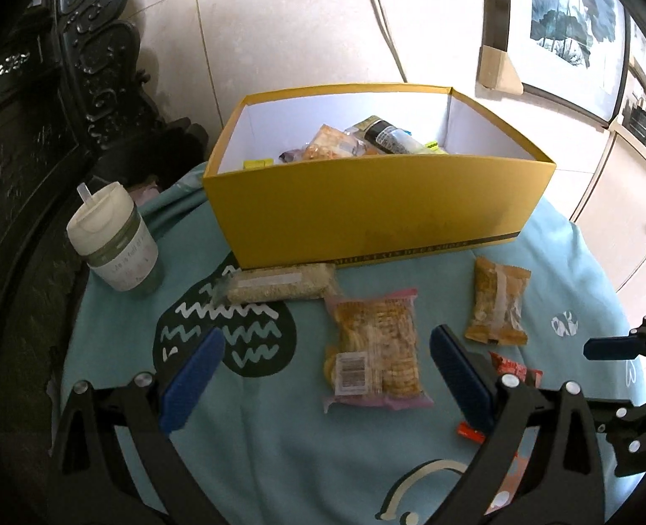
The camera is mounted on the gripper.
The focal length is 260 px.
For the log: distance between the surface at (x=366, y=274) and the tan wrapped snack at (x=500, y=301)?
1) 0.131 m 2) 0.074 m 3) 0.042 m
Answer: 1) 0.131 m
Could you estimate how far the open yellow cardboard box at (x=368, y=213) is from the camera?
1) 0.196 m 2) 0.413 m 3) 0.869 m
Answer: 1) 0.196 m
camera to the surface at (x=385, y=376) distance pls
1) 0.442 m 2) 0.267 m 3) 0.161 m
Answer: 3) 0.161 m
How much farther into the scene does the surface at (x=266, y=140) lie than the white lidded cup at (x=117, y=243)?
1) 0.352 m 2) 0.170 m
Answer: 2) 0.170 m
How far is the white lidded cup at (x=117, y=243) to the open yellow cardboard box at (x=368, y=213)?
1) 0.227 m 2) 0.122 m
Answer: 1) 0.227 m
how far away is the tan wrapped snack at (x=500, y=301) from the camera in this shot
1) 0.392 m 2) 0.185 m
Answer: 2) 0.185 m
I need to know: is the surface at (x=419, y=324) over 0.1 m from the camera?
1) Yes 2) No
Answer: 1) Yes
